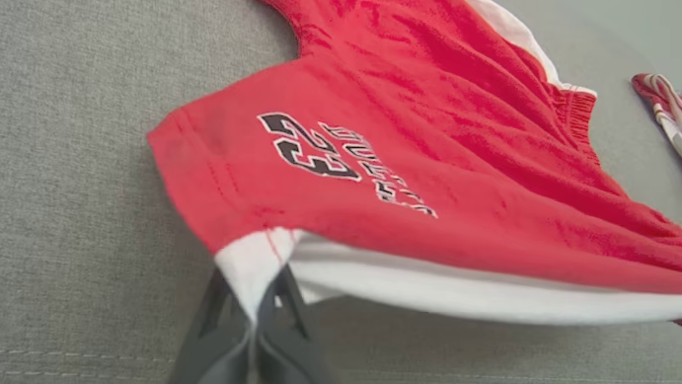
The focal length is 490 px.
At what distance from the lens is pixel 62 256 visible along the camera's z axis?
165mm

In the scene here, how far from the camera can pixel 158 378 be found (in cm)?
17.4

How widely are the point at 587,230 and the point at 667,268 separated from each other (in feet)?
0.136

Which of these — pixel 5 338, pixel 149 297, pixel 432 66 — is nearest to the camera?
pixel 5 338

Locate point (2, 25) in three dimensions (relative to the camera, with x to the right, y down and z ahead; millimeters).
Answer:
(-144, -74, 187)

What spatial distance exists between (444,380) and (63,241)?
202mm

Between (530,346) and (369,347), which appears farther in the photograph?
(530,346)

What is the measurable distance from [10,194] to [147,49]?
3.91 inches

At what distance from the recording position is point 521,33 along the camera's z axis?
0.404 meters

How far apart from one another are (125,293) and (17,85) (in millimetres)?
98

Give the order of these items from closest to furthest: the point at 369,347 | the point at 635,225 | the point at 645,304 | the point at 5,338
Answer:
the point at 5,338, the point at 645,304, the point at 369,347, the point at 635,225

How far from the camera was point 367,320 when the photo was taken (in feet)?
0.786

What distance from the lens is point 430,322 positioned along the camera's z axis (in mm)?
262

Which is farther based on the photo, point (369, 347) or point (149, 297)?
point (369, 347)

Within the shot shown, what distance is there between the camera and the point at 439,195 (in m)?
0.207

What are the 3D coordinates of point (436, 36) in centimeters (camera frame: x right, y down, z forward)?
(5.9, -10.0, 34.1)

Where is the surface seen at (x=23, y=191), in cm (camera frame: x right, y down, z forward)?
(-12.1, -0.2, 16.4)

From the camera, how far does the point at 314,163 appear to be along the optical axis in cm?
17.0

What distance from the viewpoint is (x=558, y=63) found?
0.488 m

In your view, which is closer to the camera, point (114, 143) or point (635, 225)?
point (114, 143)

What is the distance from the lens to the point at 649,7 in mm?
1137

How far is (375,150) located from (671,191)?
1.253ft

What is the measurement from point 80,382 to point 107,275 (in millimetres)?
42
